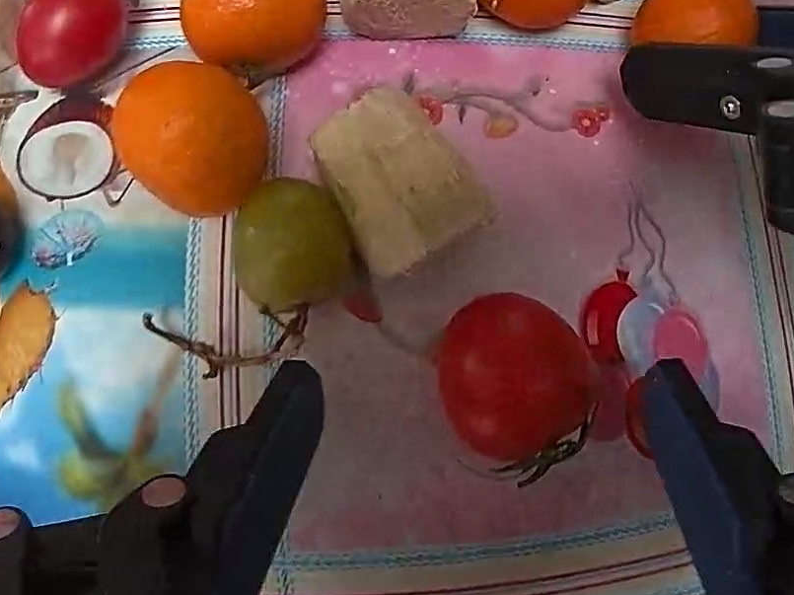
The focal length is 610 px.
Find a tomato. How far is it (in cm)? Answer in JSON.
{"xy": [513, 372], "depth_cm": 11.1}
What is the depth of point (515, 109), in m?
0.158
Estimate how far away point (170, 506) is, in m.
0.068
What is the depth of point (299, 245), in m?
0.115
